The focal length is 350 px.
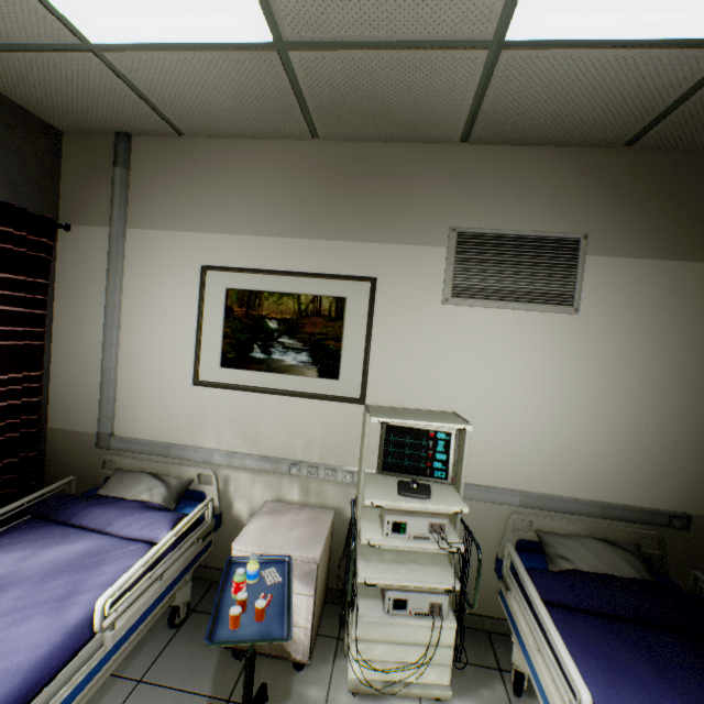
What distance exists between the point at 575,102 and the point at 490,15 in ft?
2.55

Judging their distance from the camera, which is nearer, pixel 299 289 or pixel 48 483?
pixel 299 289

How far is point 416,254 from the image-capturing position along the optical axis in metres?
2.42

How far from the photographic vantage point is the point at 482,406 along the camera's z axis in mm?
2402

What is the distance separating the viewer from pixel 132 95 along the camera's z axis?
2.16 metres

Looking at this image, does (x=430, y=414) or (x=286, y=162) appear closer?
(x=430, y=414)

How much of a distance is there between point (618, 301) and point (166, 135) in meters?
3.36

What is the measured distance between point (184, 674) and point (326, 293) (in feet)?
7.83

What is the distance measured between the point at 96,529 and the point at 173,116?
2662 millimetres

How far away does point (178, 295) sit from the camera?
8.68 ft

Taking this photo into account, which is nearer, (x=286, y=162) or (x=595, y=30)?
(x=595, y=30)

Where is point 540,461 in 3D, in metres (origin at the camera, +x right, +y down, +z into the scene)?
(1.27, 0.74, 2.37)

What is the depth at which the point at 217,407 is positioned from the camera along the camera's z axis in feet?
8.65

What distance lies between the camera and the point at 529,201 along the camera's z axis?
2.32 m

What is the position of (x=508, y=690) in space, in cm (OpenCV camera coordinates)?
(90, 194, 202)

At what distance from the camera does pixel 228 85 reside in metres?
1.99

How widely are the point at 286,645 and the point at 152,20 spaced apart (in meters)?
3.25

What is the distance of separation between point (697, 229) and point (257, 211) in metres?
2.88

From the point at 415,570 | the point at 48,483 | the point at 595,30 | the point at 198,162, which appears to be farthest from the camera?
the point at 48,483

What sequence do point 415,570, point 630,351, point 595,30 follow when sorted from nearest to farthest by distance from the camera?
point 595,30 < point 415,570 < point 630,351

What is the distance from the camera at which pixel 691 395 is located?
2.24m

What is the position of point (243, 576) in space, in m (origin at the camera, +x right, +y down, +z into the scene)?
(-0.48, 1.00, 1.56)

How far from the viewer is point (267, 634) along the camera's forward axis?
1390mm
